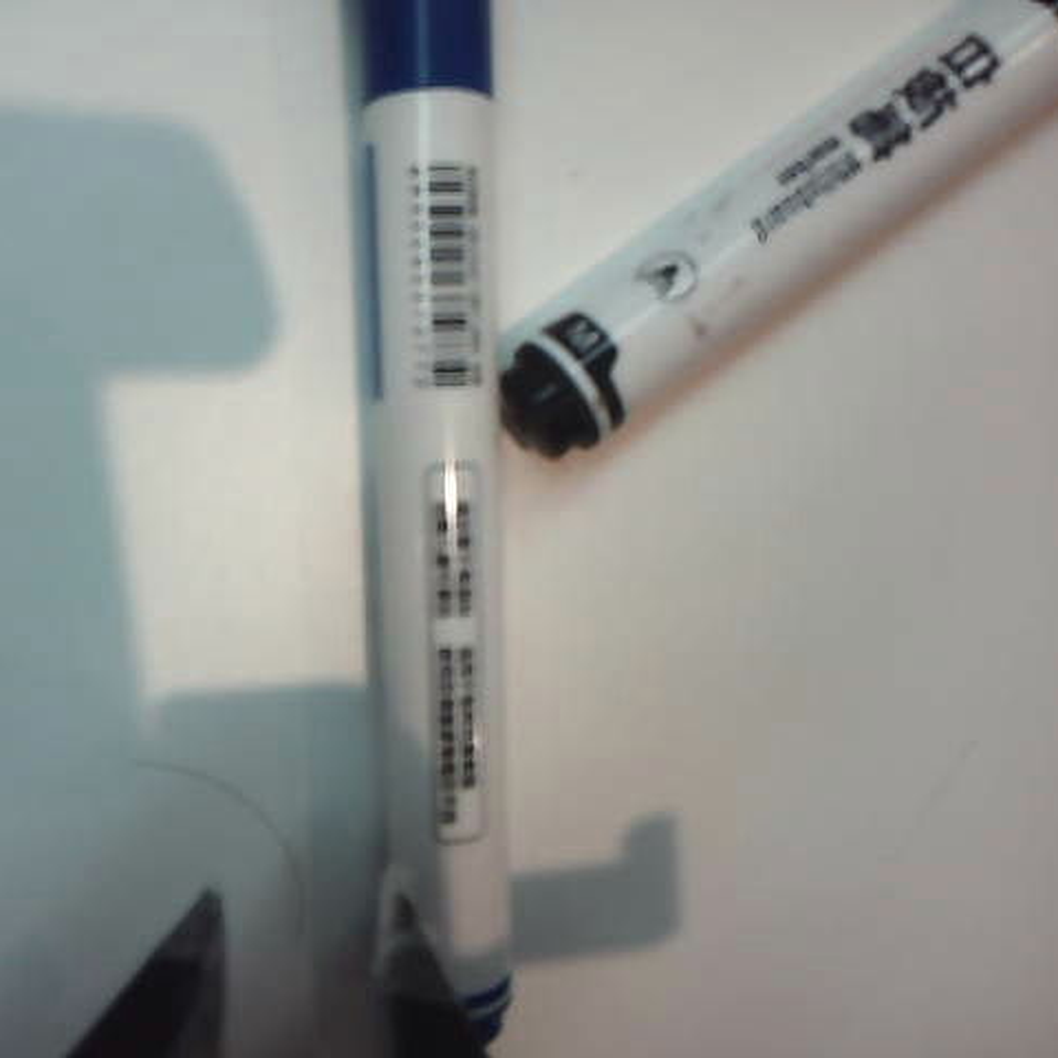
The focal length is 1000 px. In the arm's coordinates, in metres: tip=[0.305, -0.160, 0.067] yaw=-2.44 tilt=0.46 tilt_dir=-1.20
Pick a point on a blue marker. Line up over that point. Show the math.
Blue marker: at (428, 508)
Going straight down, the gripper lands at: (286, 805)
Error right in the image ≈ 0.015 m
Error up in the image ≈ 0.040 m
Image right, in the arm's axes = (cos(yaw), sin(yaw)) = (cos(-2.44), sin(-2.44)) = (-0.764, -0.645)
Image up, in the arm's axes = (-sin(yaw), cos(yaw)) = (0.645, -0.764)
Move = error right × image right + error up × image up = 0.015 × (-0.764, -0.645) + 0.040 × (0.645, -0.764) = (0.014, -0.040) m
Target = tip + move = (0.305, -0.160) + (0.014, -0.040) = (0.319, -0.200) m
Distance to move = √(0.014² + (-0.040)²) = 0.042 m
Lined up already (within 0.02 m)? 0.042 ≥ 0.02, so no
